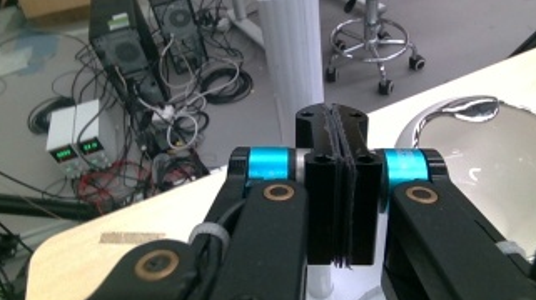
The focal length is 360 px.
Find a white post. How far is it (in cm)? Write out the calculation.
Location: (298, 60)
Edges: (270, 67), (321, 60)
Span in the image = √((321 − 270)² + (67 − 60)²) = 51 px
Real span ≈ 1.9 cm
Depth = focal length × real span / span in the image = 360 × 1.9 / 51 = 13.4 cm
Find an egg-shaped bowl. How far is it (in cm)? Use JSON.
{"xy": [506, 169], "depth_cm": 30.3}
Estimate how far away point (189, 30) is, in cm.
153.3
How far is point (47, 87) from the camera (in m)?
1.70
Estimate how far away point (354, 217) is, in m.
0.08
